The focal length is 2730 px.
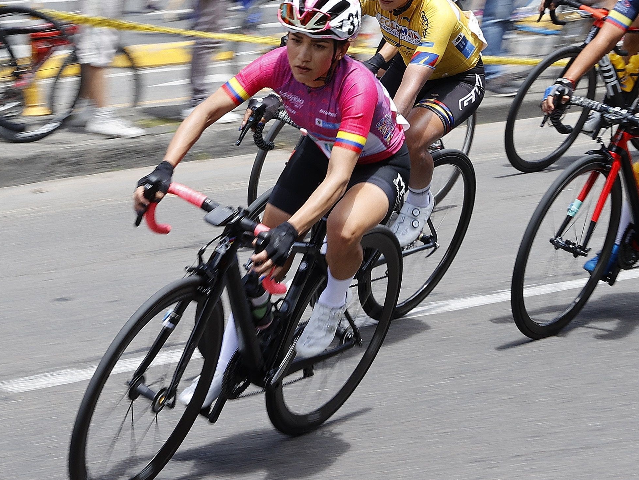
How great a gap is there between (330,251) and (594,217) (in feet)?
9.88

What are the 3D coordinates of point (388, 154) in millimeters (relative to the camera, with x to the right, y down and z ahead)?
(286, -354, 11270)

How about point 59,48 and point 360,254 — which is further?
point 59,48

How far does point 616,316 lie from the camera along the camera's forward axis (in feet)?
46.6

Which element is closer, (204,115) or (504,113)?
(204,115)

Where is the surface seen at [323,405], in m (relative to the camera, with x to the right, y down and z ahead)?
(0.02, 0.68, 11.25)

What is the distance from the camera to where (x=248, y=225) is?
9.43 m

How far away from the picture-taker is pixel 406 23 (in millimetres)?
13923

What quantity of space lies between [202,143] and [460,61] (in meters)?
6.60

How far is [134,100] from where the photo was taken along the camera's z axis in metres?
21.8

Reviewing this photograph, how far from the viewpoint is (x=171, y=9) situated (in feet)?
104

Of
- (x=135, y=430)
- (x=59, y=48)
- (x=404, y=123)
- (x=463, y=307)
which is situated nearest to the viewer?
(x=135, y=430)

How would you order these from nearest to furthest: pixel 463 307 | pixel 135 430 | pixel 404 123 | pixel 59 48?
1. pixel 135 430
2. pixel 404 123
3. pixel 463 307
4. pixel 59 48

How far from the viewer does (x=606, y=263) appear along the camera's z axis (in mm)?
13492

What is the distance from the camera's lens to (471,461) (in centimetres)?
1056

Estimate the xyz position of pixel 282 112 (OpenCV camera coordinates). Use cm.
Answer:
(-19, -64, 1379)

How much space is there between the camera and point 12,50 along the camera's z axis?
65.5ft

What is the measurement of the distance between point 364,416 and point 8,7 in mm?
8890

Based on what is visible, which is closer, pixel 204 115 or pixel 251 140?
pixel 204 115

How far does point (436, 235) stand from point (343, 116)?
4.08 metres

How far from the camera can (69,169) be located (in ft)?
64.2

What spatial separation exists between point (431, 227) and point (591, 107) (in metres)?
1.77

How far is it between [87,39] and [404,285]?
666 centimetres
